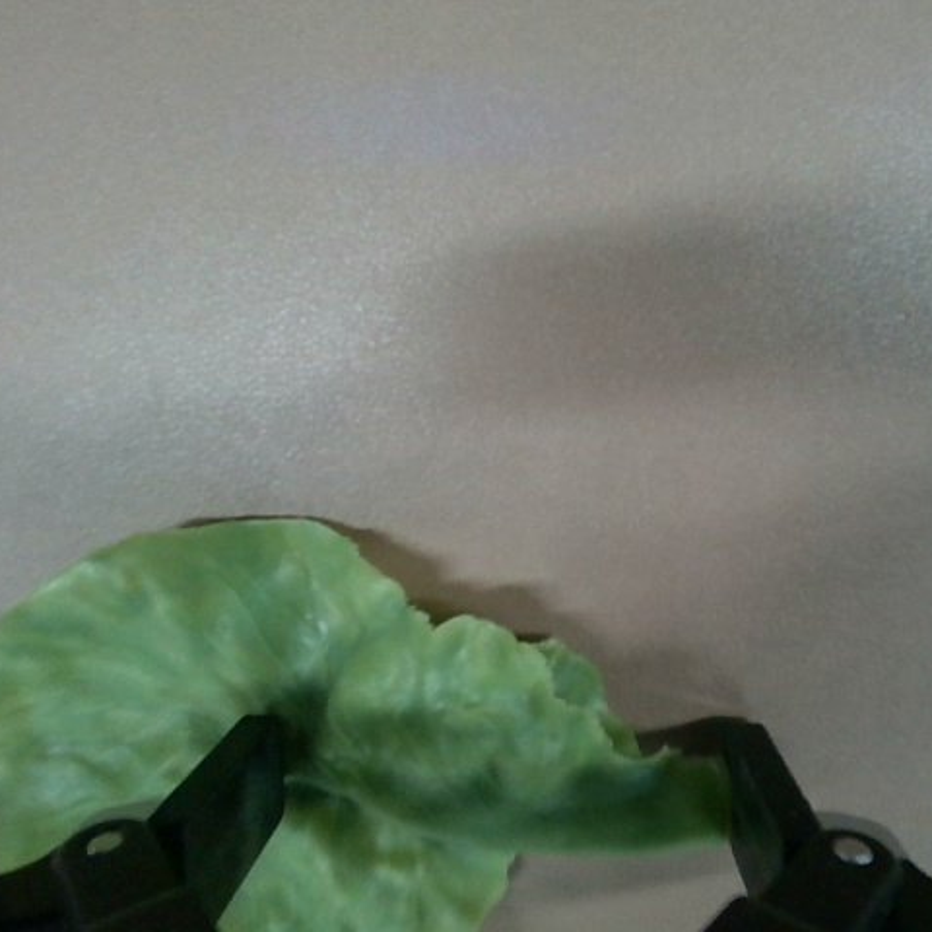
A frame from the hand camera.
(1) which direction should the robot hand go, and how much, to face the green lettuce leaf seen at <315, 721> straight on
In cm, please. Return JSON. Positive means left and up.
Solution: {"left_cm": 3.3, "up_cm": 1.9}
